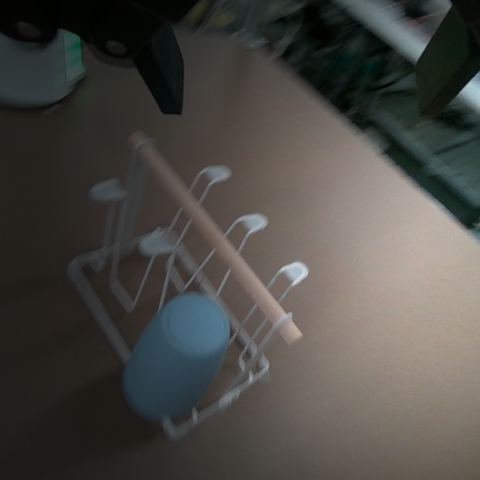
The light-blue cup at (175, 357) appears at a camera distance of 0.281 m.
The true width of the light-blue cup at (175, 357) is 0.066 m.
